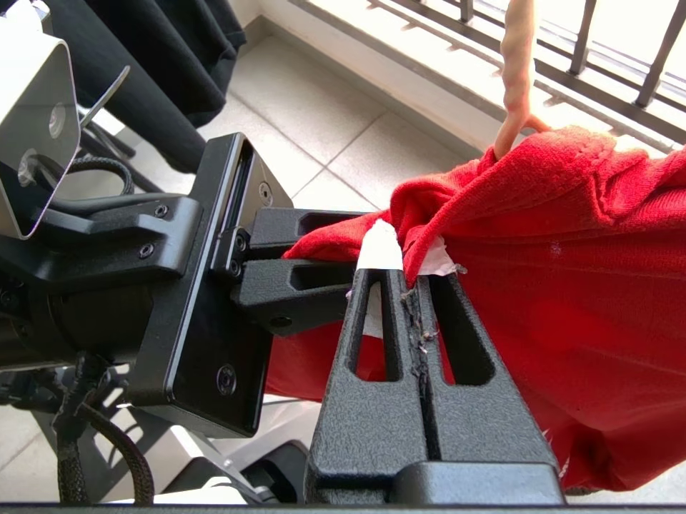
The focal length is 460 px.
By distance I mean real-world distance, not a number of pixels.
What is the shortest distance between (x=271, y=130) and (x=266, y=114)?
2.74 inches

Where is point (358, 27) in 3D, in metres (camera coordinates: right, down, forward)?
(0.035, -0.530, 1.063)

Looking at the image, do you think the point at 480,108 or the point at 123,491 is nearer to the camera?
the point at 123,491

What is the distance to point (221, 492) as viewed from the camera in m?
0.519

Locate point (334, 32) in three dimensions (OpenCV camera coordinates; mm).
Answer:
(-23, -575, 1181)

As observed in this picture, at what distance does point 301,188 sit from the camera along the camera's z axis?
125.9cm

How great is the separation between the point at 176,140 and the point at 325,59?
2.989 ft

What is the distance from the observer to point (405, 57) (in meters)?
0.990

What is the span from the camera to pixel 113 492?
1.866ft

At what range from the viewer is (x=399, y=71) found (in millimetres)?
1066

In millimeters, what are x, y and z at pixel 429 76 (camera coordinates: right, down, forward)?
(184, -384, 974)

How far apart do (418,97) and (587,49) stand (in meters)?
0.399

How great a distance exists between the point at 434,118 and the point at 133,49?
2.338 ft

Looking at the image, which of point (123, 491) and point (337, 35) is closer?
point (123, 491)

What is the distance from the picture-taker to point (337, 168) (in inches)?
49.21

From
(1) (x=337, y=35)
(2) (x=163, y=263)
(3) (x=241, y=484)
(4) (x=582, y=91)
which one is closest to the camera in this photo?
(2) (x=163, y=263)

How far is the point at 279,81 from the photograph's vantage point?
1474 mm

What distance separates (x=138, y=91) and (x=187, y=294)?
472mm

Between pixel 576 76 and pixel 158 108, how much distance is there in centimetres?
68.5

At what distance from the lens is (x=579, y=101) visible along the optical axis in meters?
0.794

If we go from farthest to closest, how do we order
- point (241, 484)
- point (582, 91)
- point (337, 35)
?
1. point (337, 35)
2. point (582, 91)
3. point (241, 484)

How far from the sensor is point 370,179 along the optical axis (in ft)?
3.931
